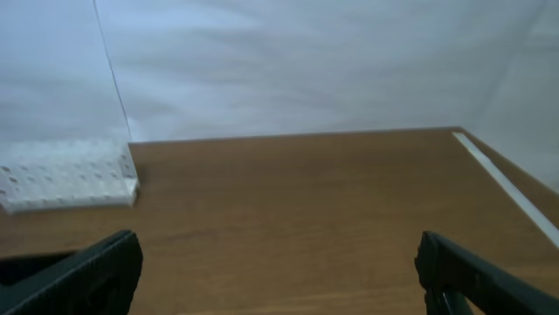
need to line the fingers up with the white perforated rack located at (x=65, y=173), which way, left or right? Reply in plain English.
From what I can see, left.

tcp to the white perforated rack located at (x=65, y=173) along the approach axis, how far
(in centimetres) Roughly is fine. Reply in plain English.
24 cm.

